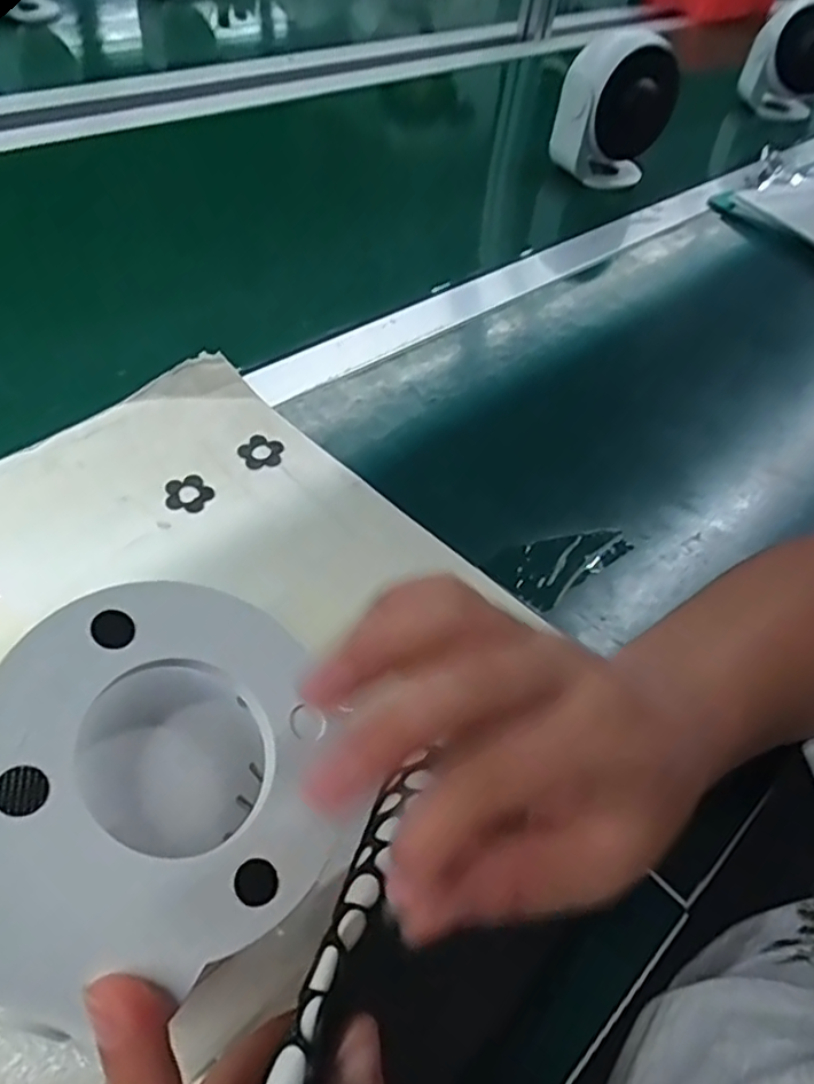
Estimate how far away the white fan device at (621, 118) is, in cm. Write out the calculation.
Edges: (650, 29), (582, 184)
True size ~ 18.3 cm
Apparent size = sqrt((650 - 582)**2 + (184 - 29)**2) = 169 px
Focal length ~ 720 px
Distance from the camera = focal length * true size / apparent size = 720 * 18.3 / 169 = 78.0 cm
